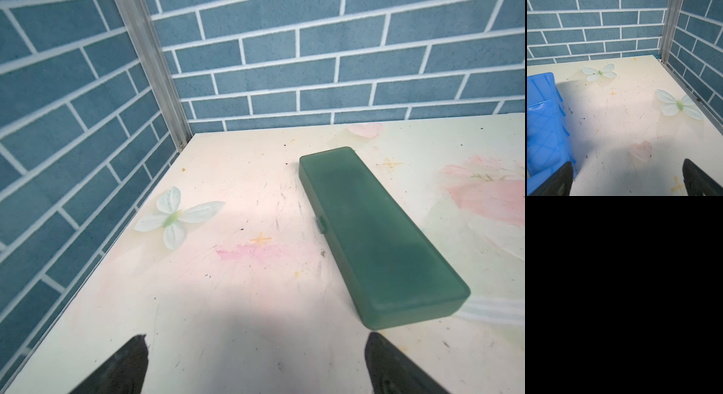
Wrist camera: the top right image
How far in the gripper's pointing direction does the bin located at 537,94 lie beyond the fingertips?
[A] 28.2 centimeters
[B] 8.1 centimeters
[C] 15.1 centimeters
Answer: C
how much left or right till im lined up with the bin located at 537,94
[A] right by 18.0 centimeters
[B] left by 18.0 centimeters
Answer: B
